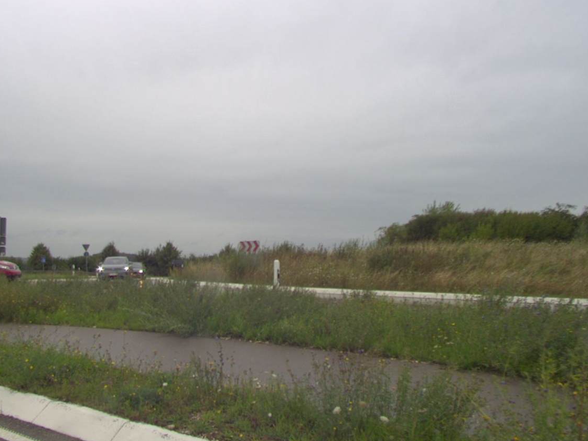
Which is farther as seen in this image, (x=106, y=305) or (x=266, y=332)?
(x=106, y=305)

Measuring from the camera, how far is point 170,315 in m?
9.35

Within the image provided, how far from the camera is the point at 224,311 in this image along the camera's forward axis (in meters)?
8.97

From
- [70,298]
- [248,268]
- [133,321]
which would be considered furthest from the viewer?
[248,268]

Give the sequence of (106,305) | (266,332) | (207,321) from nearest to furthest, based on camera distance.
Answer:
(266,332), (207,321), (106,305)

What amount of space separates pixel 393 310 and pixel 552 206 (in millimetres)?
31985

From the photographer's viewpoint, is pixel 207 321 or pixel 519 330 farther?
pixel 207 321

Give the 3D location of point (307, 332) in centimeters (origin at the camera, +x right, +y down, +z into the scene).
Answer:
(17, 161, 778)

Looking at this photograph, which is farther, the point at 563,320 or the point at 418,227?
the point at 418,227

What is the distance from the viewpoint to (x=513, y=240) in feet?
109

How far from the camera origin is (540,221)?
112 feet

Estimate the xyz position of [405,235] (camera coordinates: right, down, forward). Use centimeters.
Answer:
(786, 112, 4002)

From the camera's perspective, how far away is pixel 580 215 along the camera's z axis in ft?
118

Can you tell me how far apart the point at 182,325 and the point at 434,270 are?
586 inches

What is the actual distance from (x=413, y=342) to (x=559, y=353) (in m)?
1.76

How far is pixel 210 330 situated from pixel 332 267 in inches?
609

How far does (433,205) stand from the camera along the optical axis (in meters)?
46.0

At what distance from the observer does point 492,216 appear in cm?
3539

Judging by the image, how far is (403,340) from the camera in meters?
7.32

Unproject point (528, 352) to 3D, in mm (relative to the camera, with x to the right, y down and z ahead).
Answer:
(2488, 1390, 6074)

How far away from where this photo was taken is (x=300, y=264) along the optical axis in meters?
25.4

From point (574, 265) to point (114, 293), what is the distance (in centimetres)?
1785

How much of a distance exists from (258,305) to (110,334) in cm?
284
